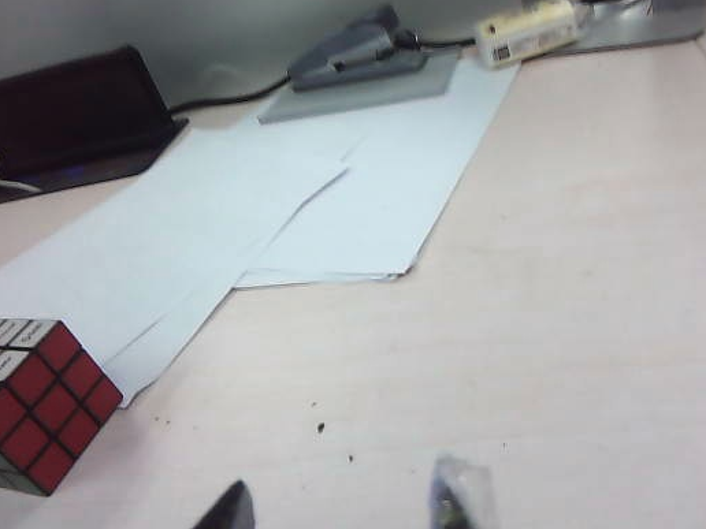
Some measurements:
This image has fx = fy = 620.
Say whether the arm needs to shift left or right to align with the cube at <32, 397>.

Left, no doubt.

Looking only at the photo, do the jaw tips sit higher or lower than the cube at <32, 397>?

The jaw tips are lower in the photo.

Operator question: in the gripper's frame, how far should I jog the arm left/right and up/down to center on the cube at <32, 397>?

You'd move 156 mm to the left and 121 mm down.

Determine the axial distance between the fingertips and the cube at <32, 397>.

About 135 mm.

